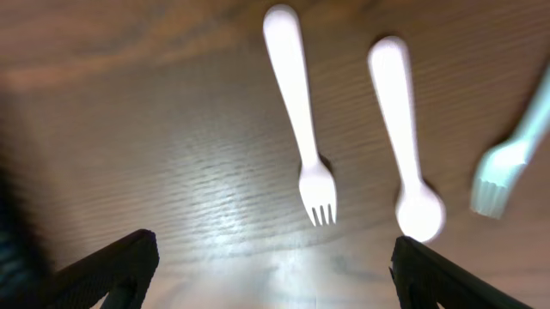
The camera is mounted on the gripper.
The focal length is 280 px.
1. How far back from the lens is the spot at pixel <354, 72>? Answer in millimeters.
186 mm
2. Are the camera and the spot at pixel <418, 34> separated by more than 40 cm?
No
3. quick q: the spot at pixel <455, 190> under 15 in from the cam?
Yes
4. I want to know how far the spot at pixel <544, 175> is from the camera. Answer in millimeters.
205 mm
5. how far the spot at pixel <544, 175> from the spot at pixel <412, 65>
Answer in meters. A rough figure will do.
0.13 m
